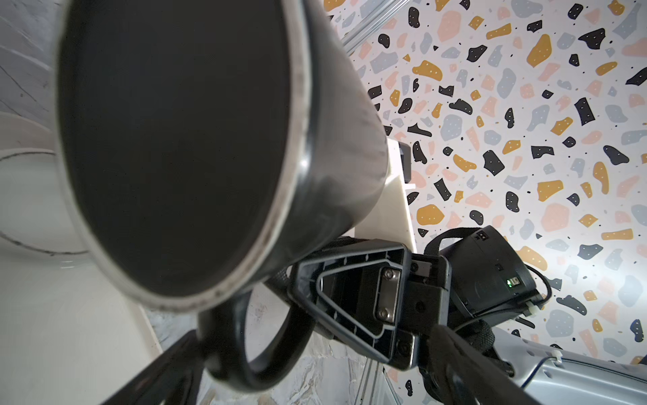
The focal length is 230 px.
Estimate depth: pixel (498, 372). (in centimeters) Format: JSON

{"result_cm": 6.9}

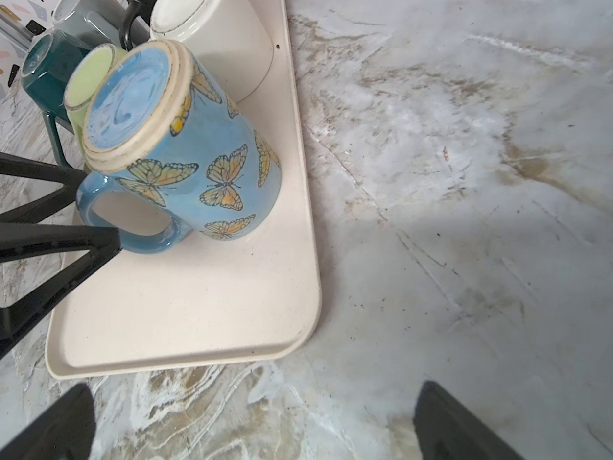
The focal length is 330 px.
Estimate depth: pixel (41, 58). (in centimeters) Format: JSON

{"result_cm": 24.8}

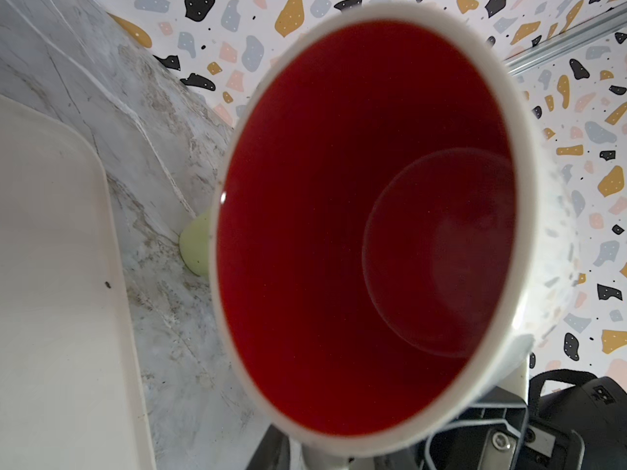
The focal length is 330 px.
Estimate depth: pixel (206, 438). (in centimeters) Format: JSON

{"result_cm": 32.4}

